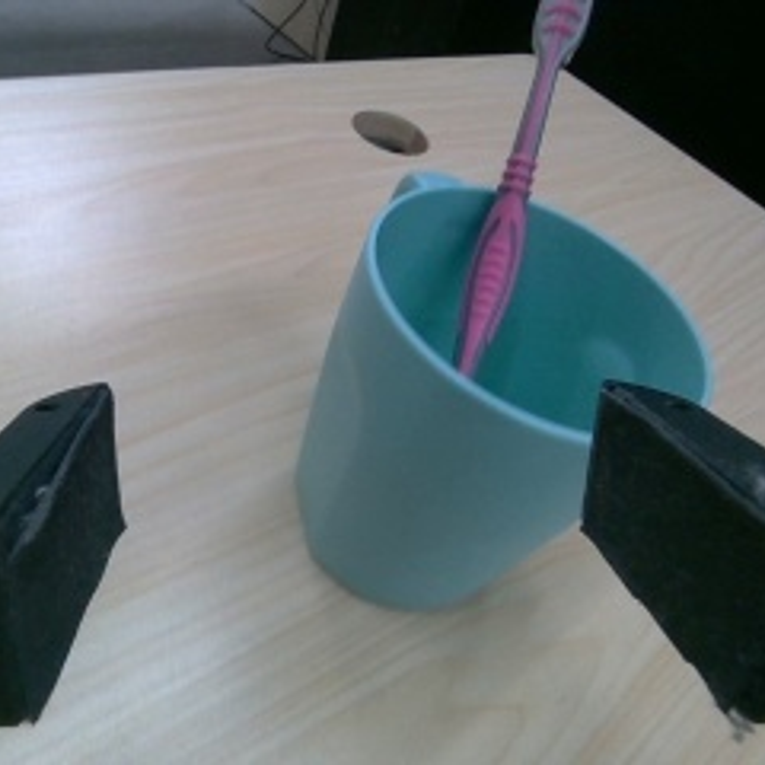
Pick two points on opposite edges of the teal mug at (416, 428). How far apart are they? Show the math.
Physical size ≈ 12.1 cm
Endpoints: (307, 539), (606, 239)
Size in pixels = sqrt((606 - 307)^2 + (539 - 239)^2) = 424 px
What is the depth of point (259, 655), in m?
0.193
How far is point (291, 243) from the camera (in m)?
0.323
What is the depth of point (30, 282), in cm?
26.5
